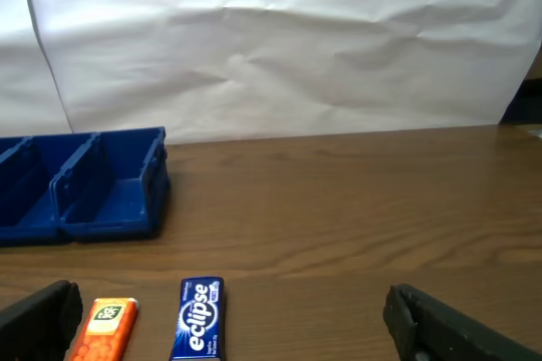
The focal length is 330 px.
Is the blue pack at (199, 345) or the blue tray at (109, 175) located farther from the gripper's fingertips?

the blue tray

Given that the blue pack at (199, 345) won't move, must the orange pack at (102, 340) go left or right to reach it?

right

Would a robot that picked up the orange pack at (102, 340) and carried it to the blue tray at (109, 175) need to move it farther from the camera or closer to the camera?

farther

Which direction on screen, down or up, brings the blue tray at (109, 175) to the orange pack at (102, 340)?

down

